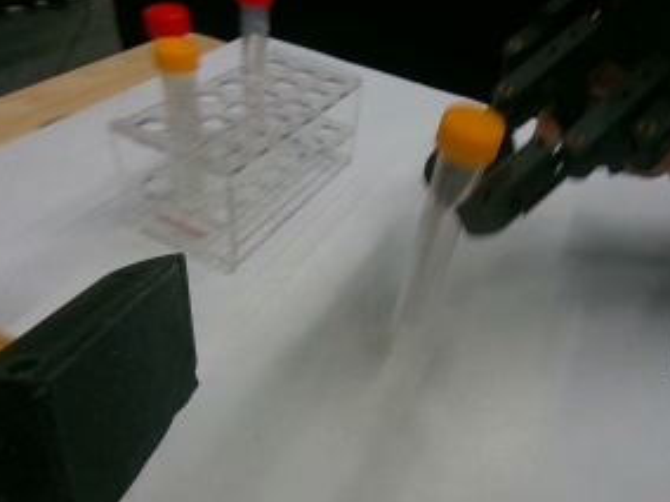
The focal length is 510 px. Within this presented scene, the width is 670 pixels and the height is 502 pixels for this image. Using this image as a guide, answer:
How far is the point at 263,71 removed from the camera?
1.188 ft

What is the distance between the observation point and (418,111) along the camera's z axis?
501mm

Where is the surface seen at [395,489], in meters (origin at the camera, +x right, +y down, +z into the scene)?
(0.027, 0.104, 0.221)

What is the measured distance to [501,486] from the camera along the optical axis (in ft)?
0.73

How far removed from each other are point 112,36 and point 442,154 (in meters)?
2.33

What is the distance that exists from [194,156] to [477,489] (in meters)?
0.21

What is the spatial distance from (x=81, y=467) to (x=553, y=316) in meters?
0.29

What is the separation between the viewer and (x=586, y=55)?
195 millimetres

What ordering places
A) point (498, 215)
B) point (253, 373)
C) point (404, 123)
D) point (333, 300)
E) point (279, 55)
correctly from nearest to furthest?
point (498, 215) → point (253, 373) → point (333, 300) → point (279, 55) → point (404, 123)

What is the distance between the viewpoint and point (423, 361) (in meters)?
0.27

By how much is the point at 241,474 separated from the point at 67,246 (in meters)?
0.18

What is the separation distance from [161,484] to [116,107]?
1.117ft

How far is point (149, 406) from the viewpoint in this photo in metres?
0.08

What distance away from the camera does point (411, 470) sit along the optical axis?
22.8 cm

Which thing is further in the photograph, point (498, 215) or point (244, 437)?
point (244, 437)

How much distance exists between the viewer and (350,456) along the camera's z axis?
23.2 centimetres

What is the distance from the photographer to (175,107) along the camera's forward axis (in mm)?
274

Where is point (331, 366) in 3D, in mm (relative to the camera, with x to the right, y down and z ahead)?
(-1, 60, 268)

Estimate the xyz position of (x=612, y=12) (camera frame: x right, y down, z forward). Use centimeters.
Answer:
(10.6, -9.2, 18.7)

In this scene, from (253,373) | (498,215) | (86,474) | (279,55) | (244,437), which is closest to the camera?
(86,474)

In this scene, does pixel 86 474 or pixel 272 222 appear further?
pixel 272 222

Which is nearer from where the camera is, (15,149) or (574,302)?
(574,302)

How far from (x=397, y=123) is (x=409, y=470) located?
0.33 metres
